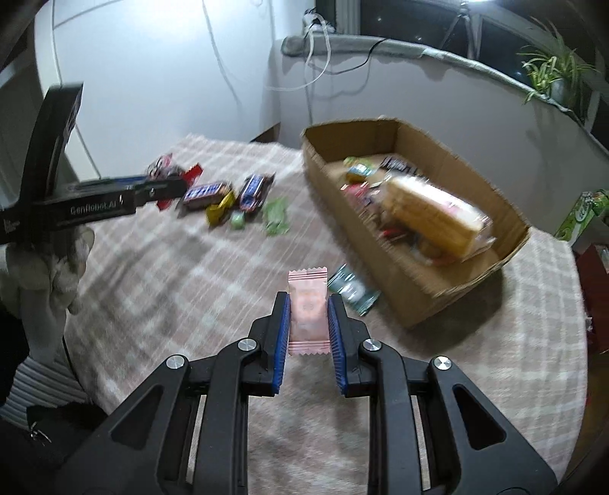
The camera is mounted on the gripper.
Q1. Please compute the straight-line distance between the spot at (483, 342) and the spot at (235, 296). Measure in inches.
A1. around 9.0 inches

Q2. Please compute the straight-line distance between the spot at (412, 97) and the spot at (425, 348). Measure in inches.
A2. around 24.3 inches

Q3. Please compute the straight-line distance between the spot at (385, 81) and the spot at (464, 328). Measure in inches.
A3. around 24.5 inches

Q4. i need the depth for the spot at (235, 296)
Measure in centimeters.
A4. around 19.7 centimeters

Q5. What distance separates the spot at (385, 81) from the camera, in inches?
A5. around 19.9 inches

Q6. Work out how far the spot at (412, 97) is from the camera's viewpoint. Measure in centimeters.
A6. around 50.2 centimeters

